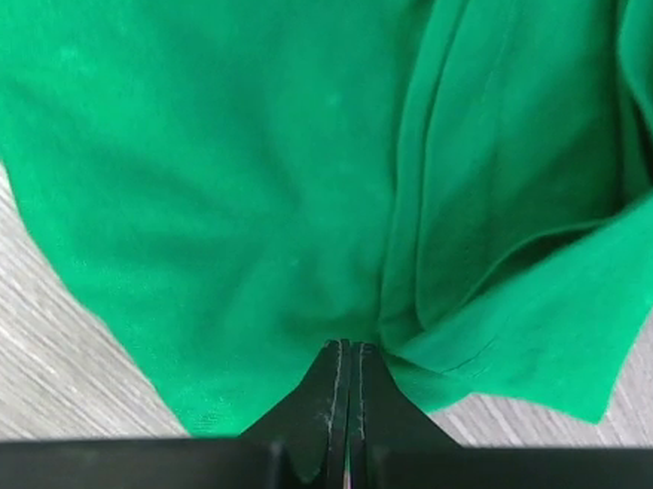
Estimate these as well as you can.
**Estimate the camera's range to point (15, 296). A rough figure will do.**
roughly 16 cm

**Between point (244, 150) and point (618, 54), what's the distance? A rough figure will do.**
roughly 9 cm

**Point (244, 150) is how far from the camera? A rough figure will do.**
roughly 14 cm

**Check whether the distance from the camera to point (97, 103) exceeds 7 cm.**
yes

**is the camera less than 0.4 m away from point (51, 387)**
yes

